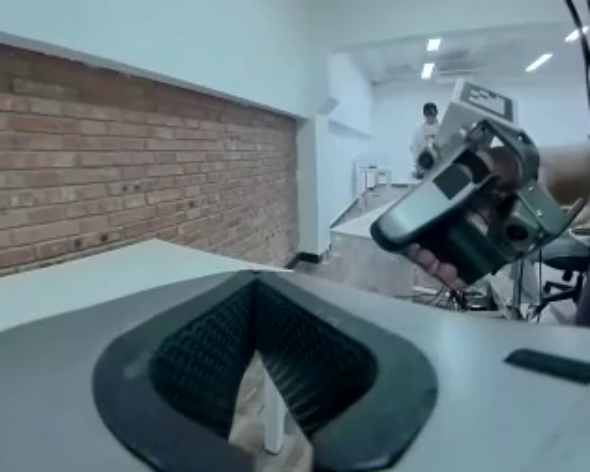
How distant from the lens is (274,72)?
1.57 meters

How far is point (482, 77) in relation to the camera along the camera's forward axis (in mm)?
4230

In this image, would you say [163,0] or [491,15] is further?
[491,15]

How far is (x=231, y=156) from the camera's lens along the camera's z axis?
1.51 m

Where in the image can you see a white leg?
[278,426]

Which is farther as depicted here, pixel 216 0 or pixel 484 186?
pixel 216 0

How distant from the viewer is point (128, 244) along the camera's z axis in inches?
38.98

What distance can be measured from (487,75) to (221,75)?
533.2 centimetres

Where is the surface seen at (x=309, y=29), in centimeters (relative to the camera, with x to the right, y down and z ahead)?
(18.9, -172.4, 197.9)

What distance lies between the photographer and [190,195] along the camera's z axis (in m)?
1.26

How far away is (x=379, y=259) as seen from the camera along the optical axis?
265.2 cm

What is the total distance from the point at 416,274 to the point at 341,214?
1736mm

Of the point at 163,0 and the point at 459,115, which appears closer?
the point at 459,115

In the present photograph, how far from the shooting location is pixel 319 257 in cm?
260.9

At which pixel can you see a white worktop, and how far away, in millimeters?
(77, 298), 553 millimeters

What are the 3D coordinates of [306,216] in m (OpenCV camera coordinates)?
(0.099, -0.166, 2.502)

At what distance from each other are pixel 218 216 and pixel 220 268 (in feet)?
2.38

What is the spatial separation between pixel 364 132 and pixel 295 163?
2792 millimetres

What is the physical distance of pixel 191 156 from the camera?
1227 millimetres
